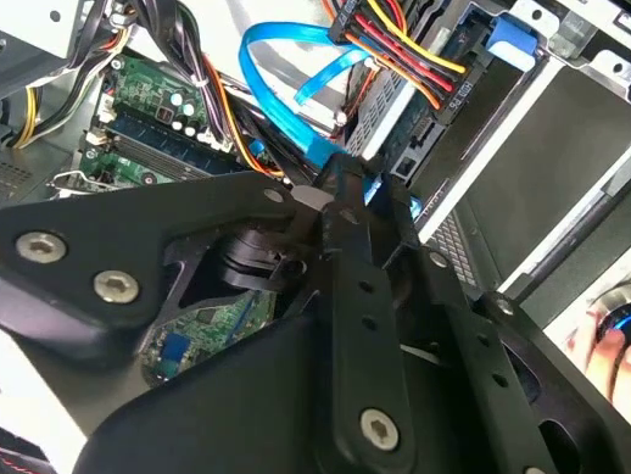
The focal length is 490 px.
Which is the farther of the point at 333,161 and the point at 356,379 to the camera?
the point at 333,161

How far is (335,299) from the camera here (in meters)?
0.083

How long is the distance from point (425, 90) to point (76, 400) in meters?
0.149

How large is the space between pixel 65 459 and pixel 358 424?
39mm

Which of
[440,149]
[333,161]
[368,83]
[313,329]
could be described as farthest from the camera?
[368,83]

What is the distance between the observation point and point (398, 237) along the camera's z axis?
129 millimetres

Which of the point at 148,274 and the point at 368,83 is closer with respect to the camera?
the point at 148,274

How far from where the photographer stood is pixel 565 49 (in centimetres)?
16.3

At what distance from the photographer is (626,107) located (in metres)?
0.200

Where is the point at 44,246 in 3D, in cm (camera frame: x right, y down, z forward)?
(-3.9, 0.1, 7.0)

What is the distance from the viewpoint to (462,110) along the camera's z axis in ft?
0.592

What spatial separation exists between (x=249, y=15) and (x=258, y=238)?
252 millimetres

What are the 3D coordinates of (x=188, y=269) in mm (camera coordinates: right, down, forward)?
(-25, 6, 95)

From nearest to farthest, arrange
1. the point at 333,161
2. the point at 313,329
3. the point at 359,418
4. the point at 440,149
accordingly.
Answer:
the point at 359,418, the point at 313,329, the point at 333,161, the point at 440,149

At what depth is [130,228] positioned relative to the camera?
0.265 ft

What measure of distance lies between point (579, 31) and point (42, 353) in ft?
0.587

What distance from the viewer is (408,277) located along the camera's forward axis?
119 millimetres

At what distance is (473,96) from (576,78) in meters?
0.116

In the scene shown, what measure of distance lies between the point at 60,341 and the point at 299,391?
0.033 meters

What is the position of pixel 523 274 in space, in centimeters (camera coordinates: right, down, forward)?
(8.8, 1.6, 20.2)

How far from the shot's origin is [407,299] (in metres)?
0.116

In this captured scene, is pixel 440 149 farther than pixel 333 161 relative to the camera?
Yes

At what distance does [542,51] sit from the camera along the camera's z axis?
0.549ft
